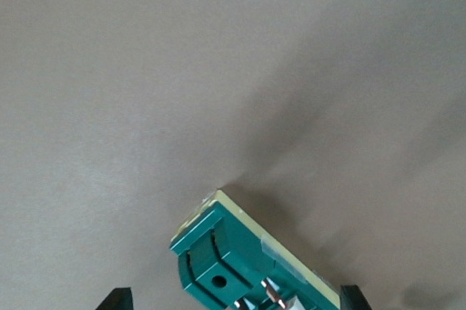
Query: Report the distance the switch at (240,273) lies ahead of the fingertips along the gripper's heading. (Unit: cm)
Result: About 3.2 centimetres.
